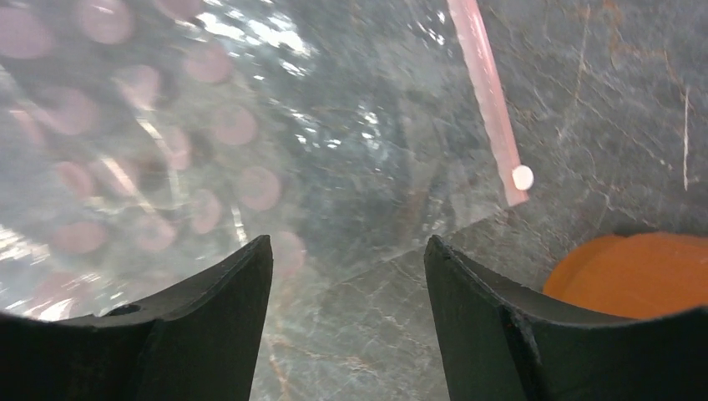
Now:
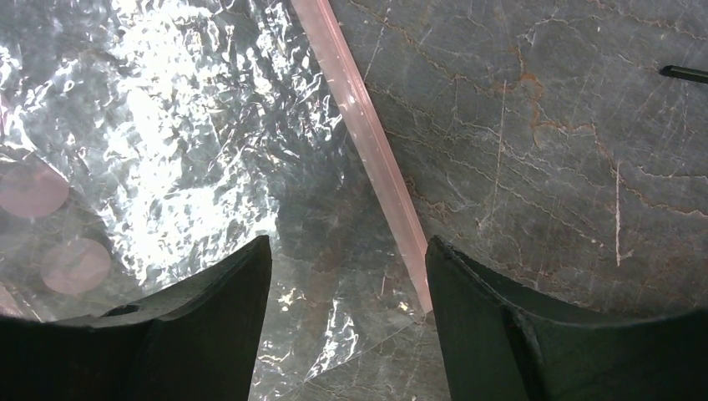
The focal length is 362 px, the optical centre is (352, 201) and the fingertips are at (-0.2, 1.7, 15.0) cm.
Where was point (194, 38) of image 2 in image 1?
out of view
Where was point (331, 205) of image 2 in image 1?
[436, 102]
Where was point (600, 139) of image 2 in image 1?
[671, 66]
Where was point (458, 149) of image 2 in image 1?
[545, 64]
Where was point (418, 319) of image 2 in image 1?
[500, 220]
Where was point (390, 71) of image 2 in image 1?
out of view
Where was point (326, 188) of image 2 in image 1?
[433, 86]
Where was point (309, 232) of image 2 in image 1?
[415, 124]
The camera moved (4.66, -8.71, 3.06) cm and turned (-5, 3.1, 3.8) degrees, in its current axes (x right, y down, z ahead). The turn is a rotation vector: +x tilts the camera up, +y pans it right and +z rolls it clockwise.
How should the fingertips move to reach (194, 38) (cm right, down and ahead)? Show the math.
Same point in image 1: out of view, so can't triangulate
Estimated depth ≈ 16.3 cm
Right of the camera = (x - centre x) × depth / focal length = (194 - 352) × 16.3 / 362 = -7.1 cm
Down from the camera = (y - centre y) × depth / focal length = (38 - 201) × 16.3 / 362 = -7.3 cm
From the fingertips = (right, down, depth) - fingertips = (-7.1, -7.3, 16.3) - (-0.2, 1.7, 15.0) = (-6.9, -9.0, 1.3) cm
Between the fingers? no
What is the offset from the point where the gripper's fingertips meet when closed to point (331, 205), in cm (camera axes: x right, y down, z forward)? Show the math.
Same point in image 1: (436, 102)
Lens distortion: small
With the camera's turn undone = (436, 102) rotated by (5, -3.1, -3.8) degrees = (410, 64)
Disparity in y = 64 - 205 = -141 px
Pixels from centre = 64 - 201 = -137 px
Depth = (focal length × move down - pixels from centre × move ahead) / disparity = (362 × (-8.71) - (-137) × 3.06) / (-141) = (-3153.02 - (-419.22)) / (-141) = -2733.8 / (-141) = 19.4 cm
Right of the camera = (x - centre x) × depth / focal length = (331 - 352) × 19.4 / 362 = -1.1 cm
Down from the camera = (y - centre y) × depth / focal length = (205 - 201) × 19.4 / 362 = 0.2 cm
From the fingertips = (right, down, depth) - fingertips = (-1.1, 0.2, 19.4) - (-0.2, 1.7, 15.0) = (-0.9, -1.5, 4.4) cm
Between the fingers? no
